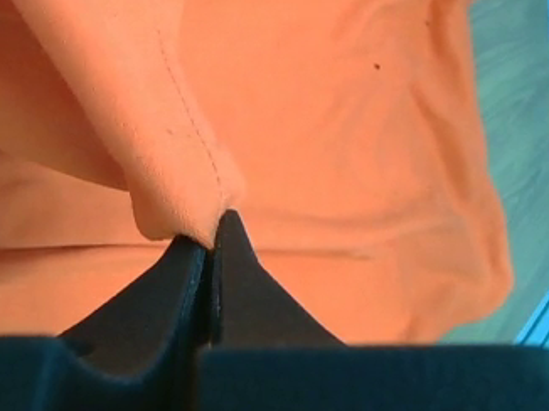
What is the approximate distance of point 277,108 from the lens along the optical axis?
302 millimetres

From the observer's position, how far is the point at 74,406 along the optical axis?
4.3cm

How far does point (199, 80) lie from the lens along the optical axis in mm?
262

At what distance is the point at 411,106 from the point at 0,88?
0.983 feet

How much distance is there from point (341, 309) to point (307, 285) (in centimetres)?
3.7

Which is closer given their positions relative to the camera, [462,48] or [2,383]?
[2,383]

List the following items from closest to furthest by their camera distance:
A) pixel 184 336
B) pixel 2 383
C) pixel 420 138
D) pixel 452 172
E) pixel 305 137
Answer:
1. pixel 2 383
2. pixel 184 336
3. pixel 305 137
4. pixel 420 138
5. pixel 452 172

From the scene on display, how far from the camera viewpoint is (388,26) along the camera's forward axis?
37.8 centimetres

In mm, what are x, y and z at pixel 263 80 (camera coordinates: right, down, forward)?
(-5, -57, 293)

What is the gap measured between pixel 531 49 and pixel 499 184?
143 mm

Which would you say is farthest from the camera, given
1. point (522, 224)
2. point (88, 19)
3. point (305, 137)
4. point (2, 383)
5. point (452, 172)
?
point (522, 224)

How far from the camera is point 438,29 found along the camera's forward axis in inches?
16.65

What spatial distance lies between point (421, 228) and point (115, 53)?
309mm

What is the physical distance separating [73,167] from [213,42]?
0.12m

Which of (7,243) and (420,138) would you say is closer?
(7,243)

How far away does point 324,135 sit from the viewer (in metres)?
0.33

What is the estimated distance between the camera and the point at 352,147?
1.161ft

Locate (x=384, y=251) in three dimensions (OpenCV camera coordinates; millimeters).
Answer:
(63, 26, 388)

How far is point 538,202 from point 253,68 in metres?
0.44

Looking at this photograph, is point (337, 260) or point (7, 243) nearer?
point (7, 243)

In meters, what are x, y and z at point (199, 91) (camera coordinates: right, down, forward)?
(-0.030, -0.046, 0.262)

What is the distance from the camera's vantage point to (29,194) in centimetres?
20.4

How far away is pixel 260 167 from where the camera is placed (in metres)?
0.29
